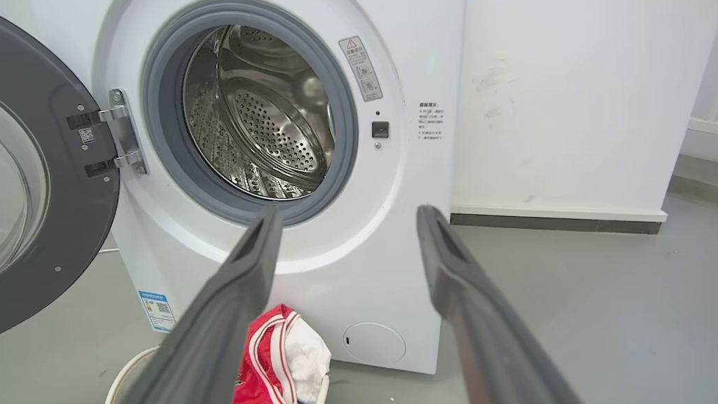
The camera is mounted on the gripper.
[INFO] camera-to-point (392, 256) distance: 53cm
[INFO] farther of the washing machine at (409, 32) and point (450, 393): Point (450, 393)
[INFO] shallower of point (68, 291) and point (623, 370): Point (623, 370)
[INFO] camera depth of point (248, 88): 85cm
